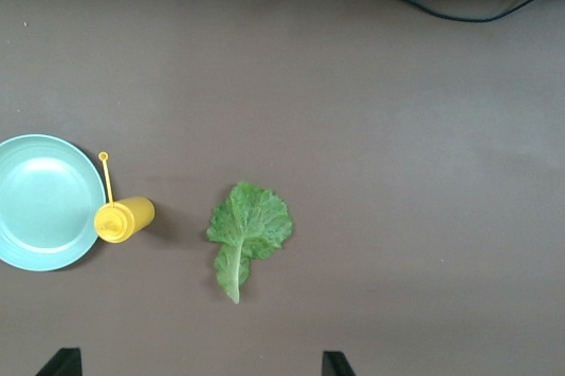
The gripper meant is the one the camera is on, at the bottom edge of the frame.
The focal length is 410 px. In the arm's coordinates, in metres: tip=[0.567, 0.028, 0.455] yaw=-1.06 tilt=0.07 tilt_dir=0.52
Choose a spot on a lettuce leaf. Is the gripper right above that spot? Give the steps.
Lettuce leaf: pixel (250, 225)
Spot straight below the gripper: (223, 237)
Error right in the image: about 0.040 m
Error up in the image: about 0.018 m
Image right, in the arm's axes = (cos(yaw), sin(yaw)) = (cos(-1.06), sin(-1.06)) = (0.489, -0.872)
Image up, in the arm's axes = (-sin(yaw), cos(yaw)) = (0.872, 0.489)
Move = error right * image right + error up * image up = 0.040 * (0.489, -0.872) + 0.018 * (0.872, 0.489) = (0.035, -0.026) m
Target = tip + move = (0.567, 0.028) + (0.035, -0.026) = (0.602, 0.002) m
Distance to move = sqrt(0.035^2 + (-0.026)^2) = 0.044 m
Lined up (within 0.02 m)? 0.044 >= 0.02, so no
